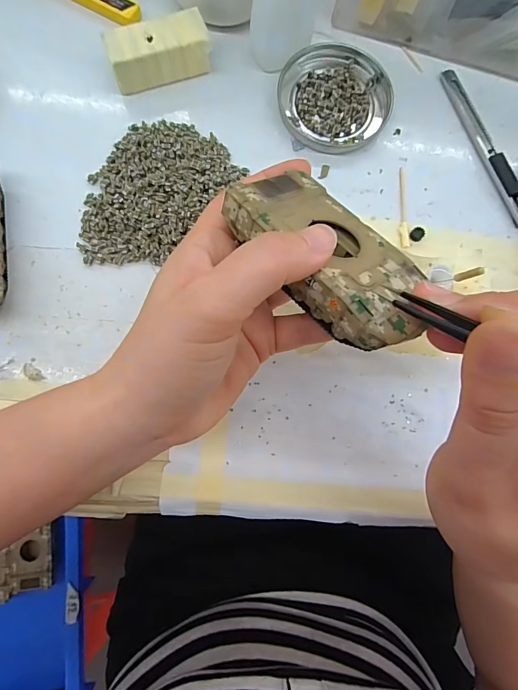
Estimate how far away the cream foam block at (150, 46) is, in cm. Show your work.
Edges: (110, 64), (209, 38)
True size ~ 6.8 cm
Size in pixels = sqrt((209 - 110)**2 + (64 - 38)**2) = 102 px
Focal length ~ 370 px
Depth = focal length * true size / size in pixels = 370 * 6.8 / 102 = 24.7 cm
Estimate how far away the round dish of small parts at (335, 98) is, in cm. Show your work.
Edges: (277, 98), (394, 98)
True size ~ 8.3 cm
Size in pixels = 394 - 277 = 117 px
Depth = focal length * true size / size in pixels = 370 * 8.3 / 117 = 26.2 cm
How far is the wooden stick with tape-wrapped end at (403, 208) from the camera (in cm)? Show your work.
Edges: (399, 169), (405, 249)
True size ~ 5.6 cm
Size in pixels = sqrt((405 - 399)**2 + (249 - 169)**2) = 80 px
Depth = focal length * true size / size in pixels = 370 * 5.6 / 80 = 25.9 cm
